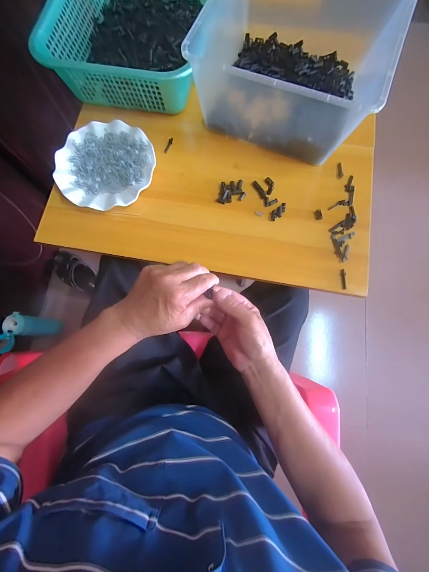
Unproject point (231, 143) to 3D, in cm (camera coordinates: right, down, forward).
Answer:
(3.3, -28.3, 49.5)

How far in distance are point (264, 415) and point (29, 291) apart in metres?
0.876

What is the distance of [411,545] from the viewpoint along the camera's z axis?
996 millimetres

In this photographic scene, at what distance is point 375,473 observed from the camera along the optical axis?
1.099m

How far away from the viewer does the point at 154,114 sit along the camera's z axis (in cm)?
50.1

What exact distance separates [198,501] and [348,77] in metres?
0.768

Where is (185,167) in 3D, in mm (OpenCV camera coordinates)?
(-55, -229, 479)

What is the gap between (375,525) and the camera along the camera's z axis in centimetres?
29.8

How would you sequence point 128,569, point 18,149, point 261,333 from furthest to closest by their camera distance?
point 18,149 > point 261,333 > point 128,569

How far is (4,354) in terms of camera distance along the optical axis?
650 millimetres

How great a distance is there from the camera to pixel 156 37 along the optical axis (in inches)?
20.09

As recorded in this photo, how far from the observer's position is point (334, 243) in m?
0.444

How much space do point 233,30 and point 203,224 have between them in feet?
1.306

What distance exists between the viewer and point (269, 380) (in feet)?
1.074

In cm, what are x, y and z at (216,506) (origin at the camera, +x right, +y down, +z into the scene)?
(0.2, 22.4, 24.9)

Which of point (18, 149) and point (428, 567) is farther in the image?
point (428, 567)

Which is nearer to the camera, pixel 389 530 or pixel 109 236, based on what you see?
pixel 109 236

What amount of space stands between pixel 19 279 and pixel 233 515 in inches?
34.99

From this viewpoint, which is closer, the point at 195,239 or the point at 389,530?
the point at 195,239

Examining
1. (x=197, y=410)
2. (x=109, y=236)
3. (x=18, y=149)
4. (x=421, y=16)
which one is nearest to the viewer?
(x=197, y=410)

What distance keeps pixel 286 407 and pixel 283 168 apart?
0.409 meters

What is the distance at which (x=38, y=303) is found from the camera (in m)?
0.892

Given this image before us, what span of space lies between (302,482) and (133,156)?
583mm
